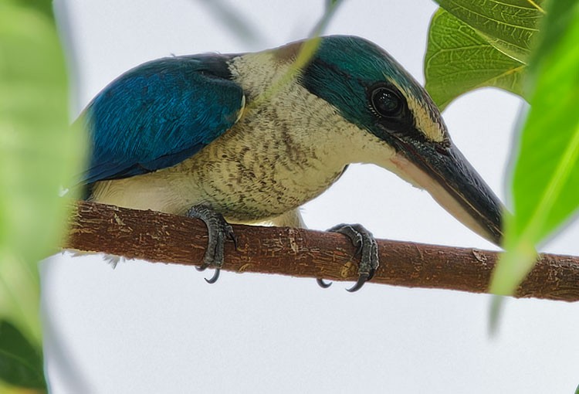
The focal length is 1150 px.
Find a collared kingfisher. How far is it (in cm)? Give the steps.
Position in the image: (272, 140)
Edge pixels: (80, 122), (460, 153)
Apparent size = √((460 - 80)² + (153 - 122)²) = 381 px
Physical size ≈ 12.0 cm
Distance = focal length · physical size / apparent size = 1150 · 12.0 / 381 = 36.2 cm
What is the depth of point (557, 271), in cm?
33.0
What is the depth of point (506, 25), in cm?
21.8
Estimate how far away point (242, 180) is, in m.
0.360
